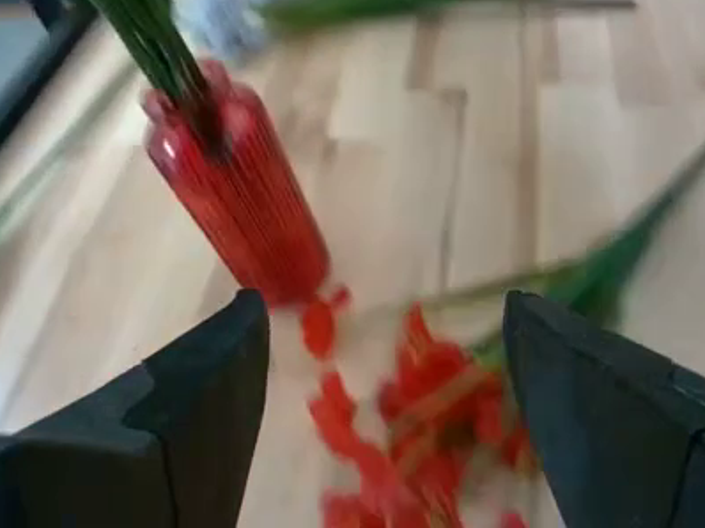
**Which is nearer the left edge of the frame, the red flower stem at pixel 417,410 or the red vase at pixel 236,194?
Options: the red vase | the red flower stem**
the red vase

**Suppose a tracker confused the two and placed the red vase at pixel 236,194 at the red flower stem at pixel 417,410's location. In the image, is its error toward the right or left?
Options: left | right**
right

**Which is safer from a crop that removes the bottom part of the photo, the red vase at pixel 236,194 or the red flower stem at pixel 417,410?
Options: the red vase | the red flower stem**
the red vase

